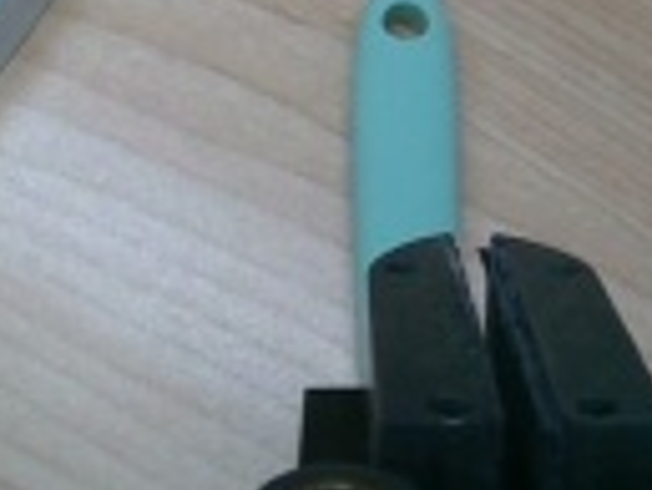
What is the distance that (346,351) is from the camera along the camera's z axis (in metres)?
0.154

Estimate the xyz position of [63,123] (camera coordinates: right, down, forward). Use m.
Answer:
(-0.039, -0.018, 0.167)

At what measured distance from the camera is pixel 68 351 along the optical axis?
15.4 cm

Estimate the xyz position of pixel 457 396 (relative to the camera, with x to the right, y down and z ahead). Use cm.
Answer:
(1.0, 1.1, 8.0)

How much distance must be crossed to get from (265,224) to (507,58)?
0.046 meters

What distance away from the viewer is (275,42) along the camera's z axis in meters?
0.172

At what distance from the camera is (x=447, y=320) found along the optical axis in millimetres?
91

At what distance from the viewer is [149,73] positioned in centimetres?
17.0

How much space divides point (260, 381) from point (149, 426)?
16mm

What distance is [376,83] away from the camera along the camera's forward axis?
16.2 cm

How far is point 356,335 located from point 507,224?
28 mm

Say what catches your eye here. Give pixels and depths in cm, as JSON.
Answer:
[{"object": "mint-green handle", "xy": [406, 128], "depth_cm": 15.8}]

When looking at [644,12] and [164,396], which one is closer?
[164,396]

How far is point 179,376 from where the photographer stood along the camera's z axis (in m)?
0.153

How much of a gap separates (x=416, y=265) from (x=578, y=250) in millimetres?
63

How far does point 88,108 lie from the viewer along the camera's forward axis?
0.168 meters
